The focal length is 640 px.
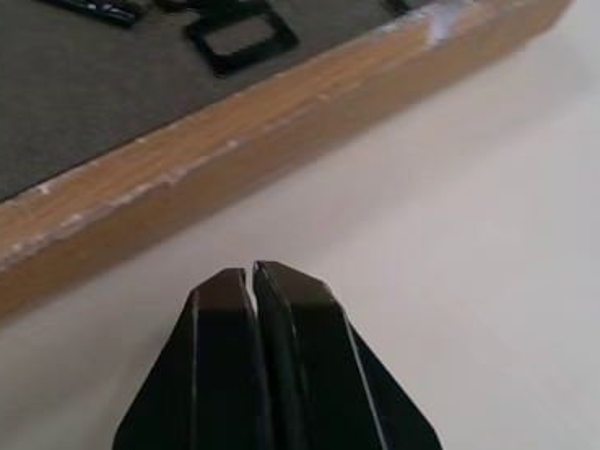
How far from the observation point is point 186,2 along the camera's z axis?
0.121 m

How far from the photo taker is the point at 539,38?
6.87 inches

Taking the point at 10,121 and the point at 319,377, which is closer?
the point at 319,377

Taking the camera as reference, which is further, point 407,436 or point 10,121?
point 10,121

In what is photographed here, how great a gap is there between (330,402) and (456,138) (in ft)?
0.328

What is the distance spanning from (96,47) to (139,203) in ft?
0.104

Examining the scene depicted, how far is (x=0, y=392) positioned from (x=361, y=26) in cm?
9.5

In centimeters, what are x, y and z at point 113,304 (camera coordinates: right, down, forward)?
(-3.4, 1.5, 11.5)

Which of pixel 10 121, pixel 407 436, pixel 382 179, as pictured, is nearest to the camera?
pixel 407 436

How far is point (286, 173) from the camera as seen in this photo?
13.4 centimetres

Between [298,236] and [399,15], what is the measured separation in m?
0.048

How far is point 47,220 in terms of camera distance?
3.69 inches

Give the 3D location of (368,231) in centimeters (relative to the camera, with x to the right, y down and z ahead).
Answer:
(1.4, 0.1, 13.6)

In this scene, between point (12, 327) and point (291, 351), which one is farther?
point (12, 327)

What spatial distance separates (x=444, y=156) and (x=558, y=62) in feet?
0.156

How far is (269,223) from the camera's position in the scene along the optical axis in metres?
0.131

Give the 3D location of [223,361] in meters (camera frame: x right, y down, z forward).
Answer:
(-0.008, 0.015, 0.069)

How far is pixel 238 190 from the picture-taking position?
0.414ft

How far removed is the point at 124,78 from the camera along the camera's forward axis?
0.110 meters

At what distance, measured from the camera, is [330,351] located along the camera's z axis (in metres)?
0.071

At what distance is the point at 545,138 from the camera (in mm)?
160

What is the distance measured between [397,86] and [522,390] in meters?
0.064

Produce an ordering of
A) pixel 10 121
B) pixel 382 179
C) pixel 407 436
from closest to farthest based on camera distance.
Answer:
pixel 407 436 < pixel 10 121 < pixel 382 179
